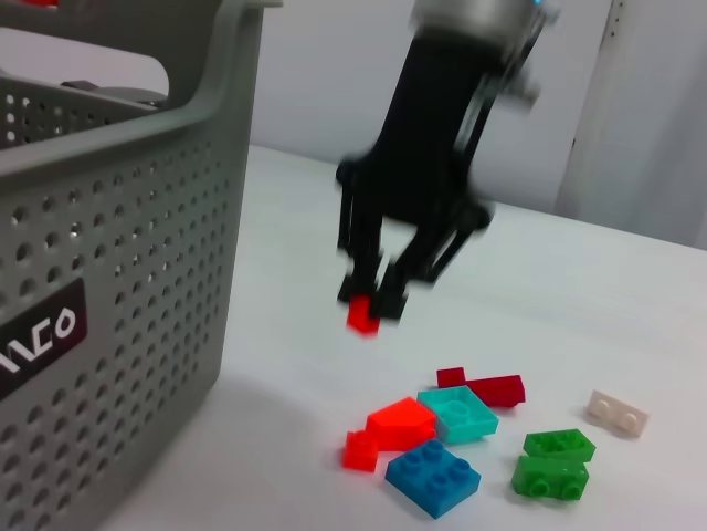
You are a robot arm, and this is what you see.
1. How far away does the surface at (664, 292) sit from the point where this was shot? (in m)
About 0.583 meters from the camera.
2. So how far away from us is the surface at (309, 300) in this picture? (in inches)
The depth is 18.7 inches.
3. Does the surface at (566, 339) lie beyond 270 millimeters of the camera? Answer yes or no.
Yes.
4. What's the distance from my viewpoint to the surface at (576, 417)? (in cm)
It's 38.4 centimeters away.
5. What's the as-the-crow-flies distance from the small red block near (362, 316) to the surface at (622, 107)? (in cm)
56.8 centimeters
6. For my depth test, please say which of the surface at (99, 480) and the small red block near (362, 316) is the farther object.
The small red block near (362, 316) is farther.
